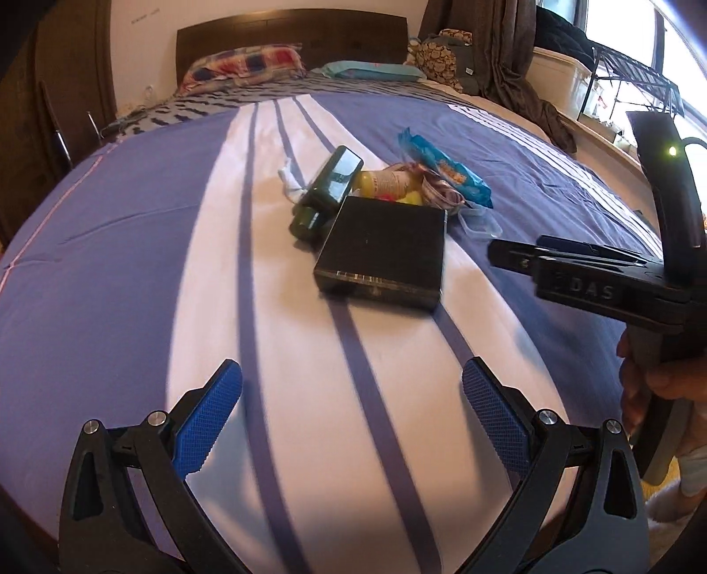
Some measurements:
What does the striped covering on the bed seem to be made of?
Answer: It seems to be made of fabric.
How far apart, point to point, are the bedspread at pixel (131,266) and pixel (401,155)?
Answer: around 0.315 meters
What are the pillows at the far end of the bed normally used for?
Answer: They are normally used for resting the head on while lying down or sleeping.
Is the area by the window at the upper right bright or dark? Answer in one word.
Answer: Bright
